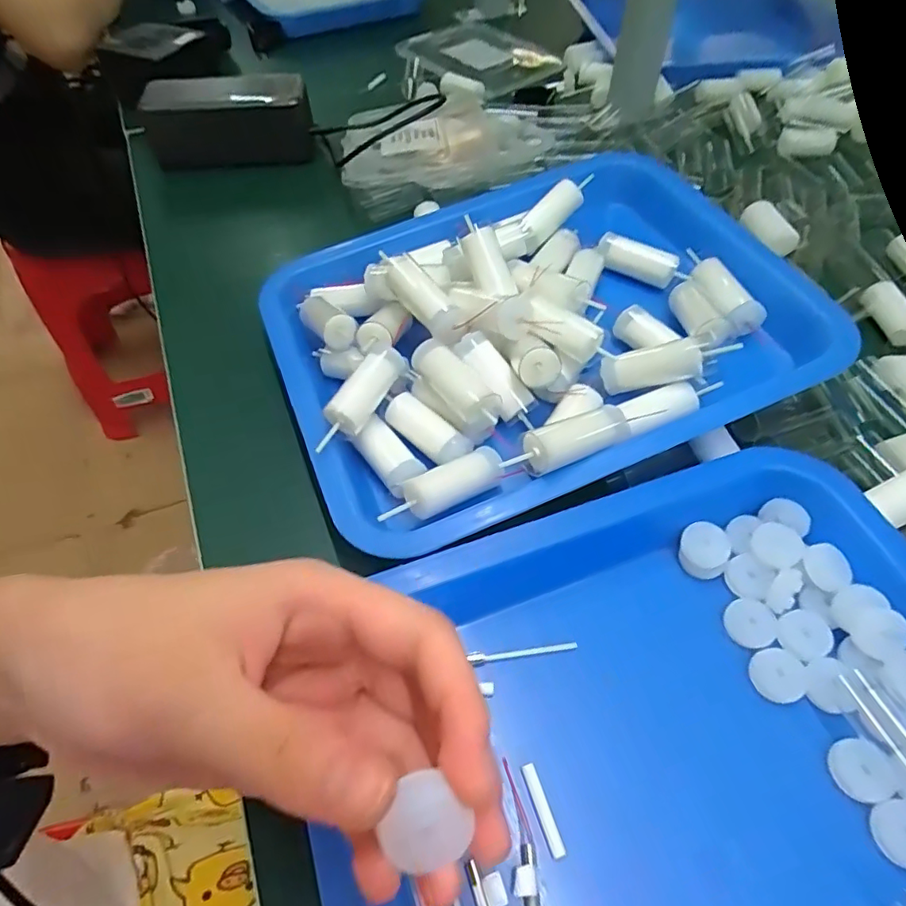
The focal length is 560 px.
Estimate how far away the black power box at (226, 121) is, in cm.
47.9
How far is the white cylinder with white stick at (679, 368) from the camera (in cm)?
28.7
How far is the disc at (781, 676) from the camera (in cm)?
23.2
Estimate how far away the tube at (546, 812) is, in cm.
20.6
